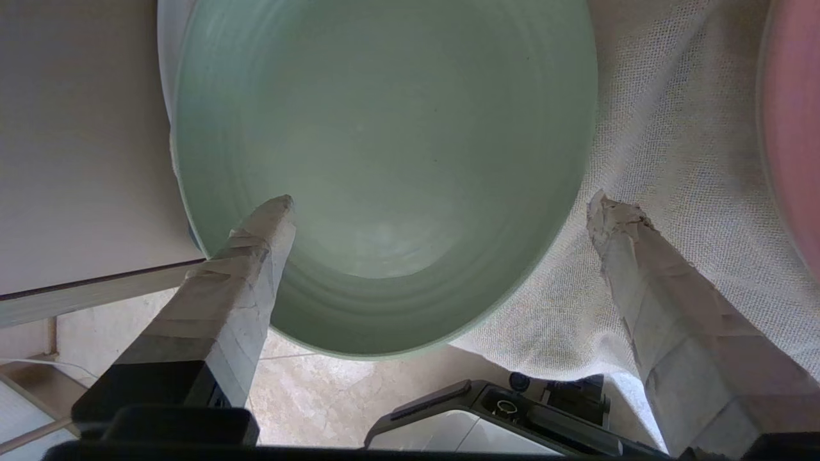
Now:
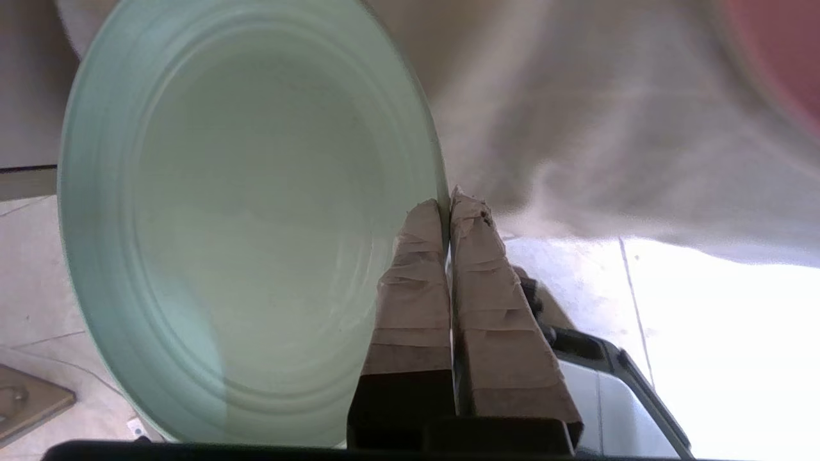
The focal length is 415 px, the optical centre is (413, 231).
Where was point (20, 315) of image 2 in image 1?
[112, 348]
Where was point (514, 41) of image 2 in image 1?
[571, 212]
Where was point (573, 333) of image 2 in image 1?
[643, 449]
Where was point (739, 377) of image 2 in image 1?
out of view
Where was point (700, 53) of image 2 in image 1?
[778, 254]
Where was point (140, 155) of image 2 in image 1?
hidden
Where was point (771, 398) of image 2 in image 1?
out of view
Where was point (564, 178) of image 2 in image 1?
[624, 345]
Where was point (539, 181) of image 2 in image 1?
[597, 343]
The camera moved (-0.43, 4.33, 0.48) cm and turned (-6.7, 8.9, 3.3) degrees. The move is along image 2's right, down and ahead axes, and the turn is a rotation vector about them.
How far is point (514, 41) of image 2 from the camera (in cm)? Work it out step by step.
Same point in image 1: (571, 212)
Lens distortion: small
With the camera's turn undone = (571, 212) rotated by (6.7, -8.9, -3.3) degrees = (500, 158)
Shift in y = 158 − 41 = 117 px
Pixels from centre = 158 − 231 = -73 px
Depth = (focal length × move down − pixels from centre × move ahead) / shift = (415 × 4.33 − (-73) × 0.48) / 117 = (1796.95 − (-35.04)) / 117 = 1831.99 / 117 = 15.7 cm
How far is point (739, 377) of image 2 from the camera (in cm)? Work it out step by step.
Same point in image 1: out of view, so can't triangulate
Estimated depth ≈ 60.0 cm
